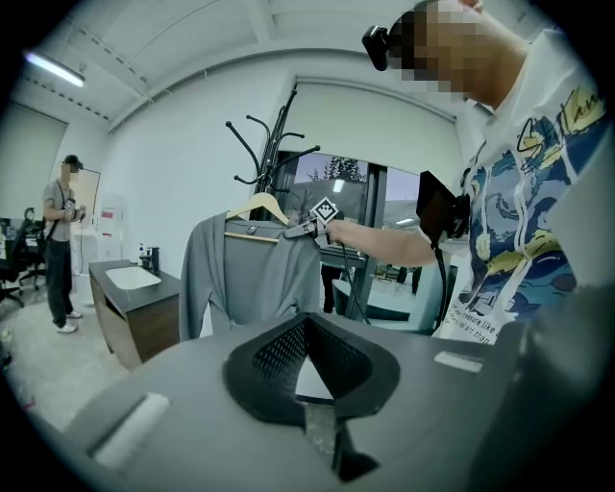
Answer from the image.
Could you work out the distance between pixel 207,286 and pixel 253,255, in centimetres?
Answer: 19
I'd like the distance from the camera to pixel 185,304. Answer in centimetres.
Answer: 38
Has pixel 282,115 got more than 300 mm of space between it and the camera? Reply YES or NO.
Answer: YES
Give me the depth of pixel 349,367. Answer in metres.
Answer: 0.06
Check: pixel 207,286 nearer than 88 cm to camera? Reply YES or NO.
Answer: YES
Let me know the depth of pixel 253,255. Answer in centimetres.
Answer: 47
